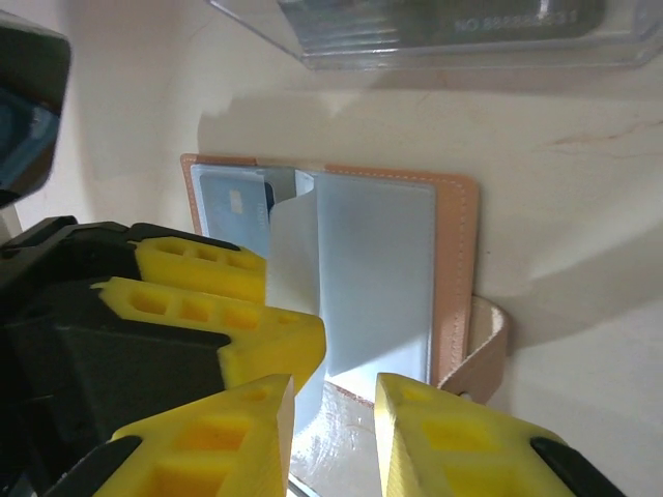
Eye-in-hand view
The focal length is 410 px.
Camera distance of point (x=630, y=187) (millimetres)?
97
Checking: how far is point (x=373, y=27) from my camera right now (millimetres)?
127
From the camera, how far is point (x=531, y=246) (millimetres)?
116
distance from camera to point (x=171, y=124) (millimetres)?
223
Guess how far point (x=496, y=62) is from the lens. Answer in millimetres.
108
